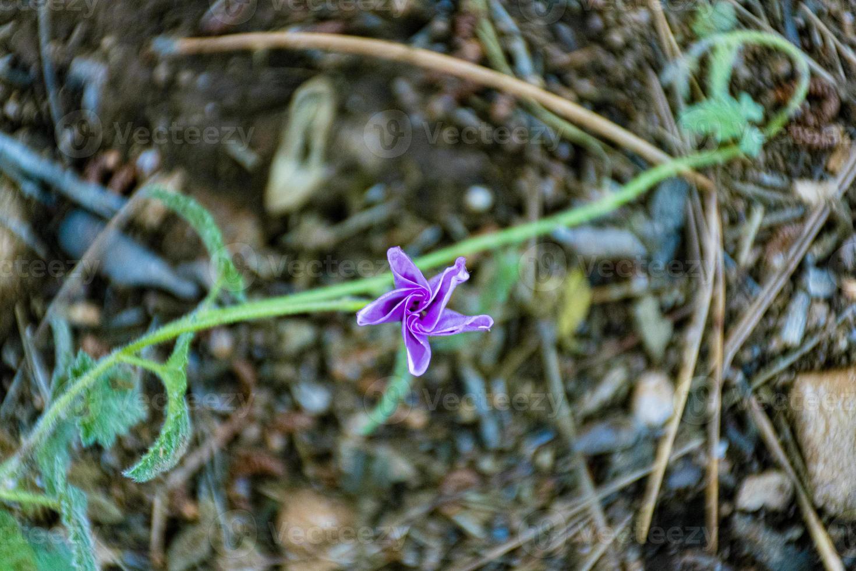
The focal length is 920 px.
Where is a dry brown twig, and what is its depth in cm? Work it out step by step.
Position in the image: (423, 62)
Endpoints: (158, 40), (710, 182)
Size in pixels = sqrt((710 - 158)^2 + (182 - 40)^2) = 570 px
True size ≈ 13.0 cm
Distance = focal length * true size / size in pixels = 920 * 13.0 / 570 = 21.0 cm
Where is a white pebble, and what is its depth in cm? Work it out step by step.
Position in the image: (765, 492)
Endpoints: (737, 498), (792, 485)
Size in pixels = sqrt((792 - 737)^2 + (498 - 485)^2) = 57 px
True size ≈ 1.4 cm
Distance = focal length * true size / size in pixels = 920 * 1.4 / 57 = 22.6 cm
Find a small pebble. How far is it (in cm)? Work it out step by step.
Position in the image: (601, 242)
Endpoints: (551, 235), (644, 248)
Size in pixels = sqrt((644 - 551)^2 + (248 - 235)^2) = 94 px
True size ≈ 2.1 cm
Distance = focal length * true size / size in pixels = 920 * 2.1 / 94 = 20.6 cm
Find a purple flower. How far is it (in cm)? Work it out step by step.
Position in the image: (422, 306)
Endpoints: (391, 291), (485, 330)
Size in pixels = sqrt((485 - 391)^2 + (330 - 291)^2) = 102 px
True size ≈ 2.0 cm
Distance = focal length * true size / size in pixels = 920 * 2.0 / 102 = 18.0 cm
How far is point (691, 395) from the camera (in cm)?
21.2
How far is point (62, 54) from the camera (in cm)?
21.9
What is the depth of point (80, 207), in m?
0.214
